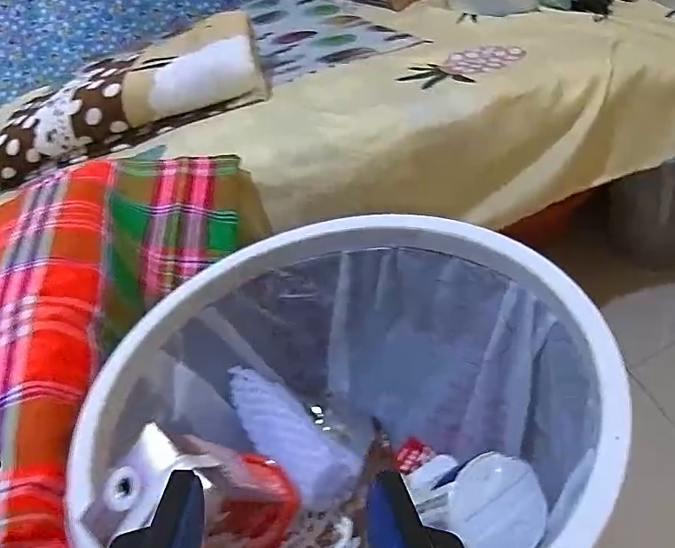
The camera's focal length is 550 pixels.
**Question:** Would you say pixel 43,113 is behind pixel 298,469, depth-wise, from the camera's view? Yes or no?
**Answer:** yes

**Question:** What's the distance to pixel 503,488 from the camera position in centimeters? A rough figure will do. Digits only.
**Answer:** 19

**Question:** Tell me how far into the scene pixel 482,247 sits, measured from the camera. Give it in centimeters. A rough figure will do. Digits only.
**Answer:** 27

